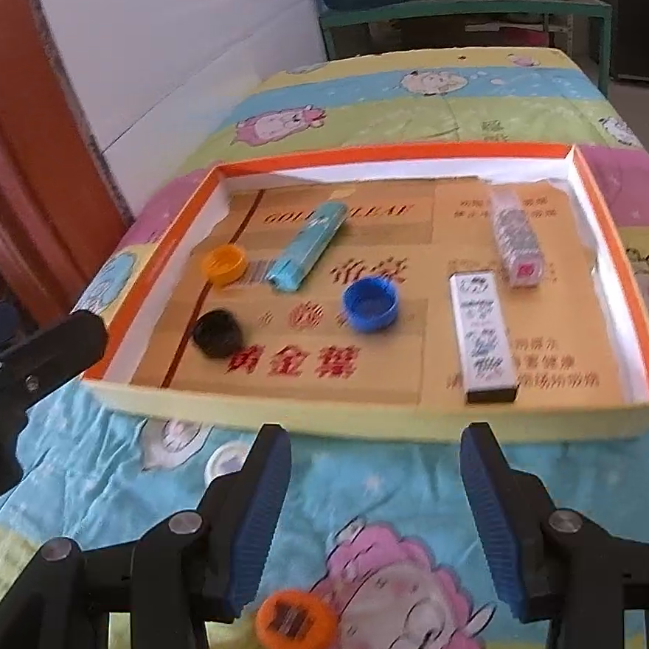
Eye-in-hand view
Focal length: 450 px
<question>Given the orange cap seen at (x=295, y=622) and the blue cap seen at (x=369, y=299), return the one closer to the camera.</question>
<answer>The orange cap.</answer>
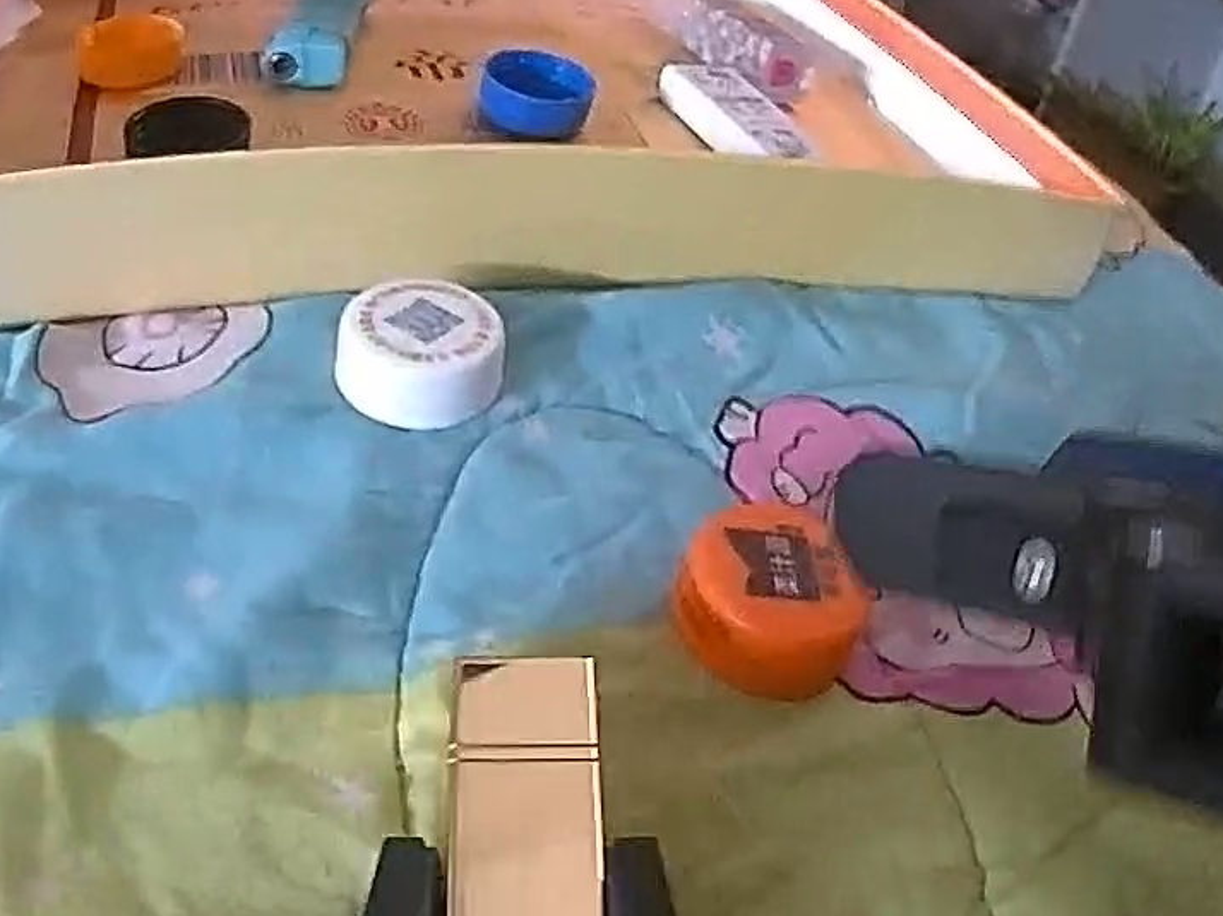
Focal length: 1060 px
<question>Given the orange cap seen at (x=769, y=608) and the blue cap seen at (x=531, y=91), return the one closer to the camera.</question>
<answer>The orange cap.</answer>
